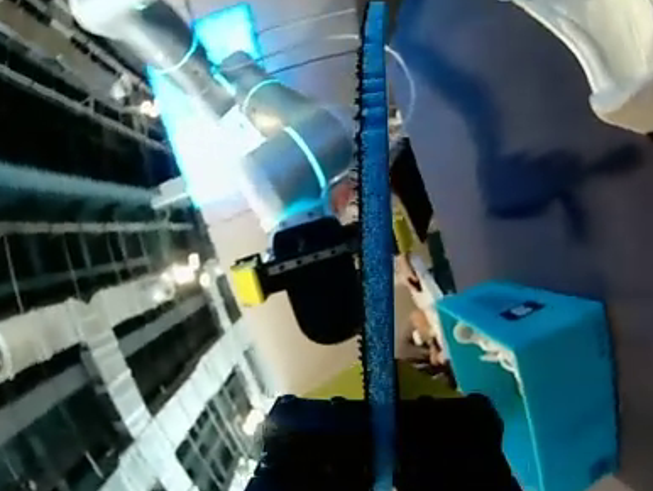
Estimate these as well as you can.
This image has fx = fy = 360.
- the surface at (234, 325) depth from viewpoint (m): 7.4
- more remote of the surface at (601, 171) and the surface at (383, 381): surface at (601, 171)
- range to the surface at (400, 271) (m): 2.0
- lens-to-surface at (227, 234) distance (m): 2.4
- the surface at (241, 210) depth (m): 2.4
- Distance (the surface at (400, 271), the surface at (241, 210)) (m): 1.1
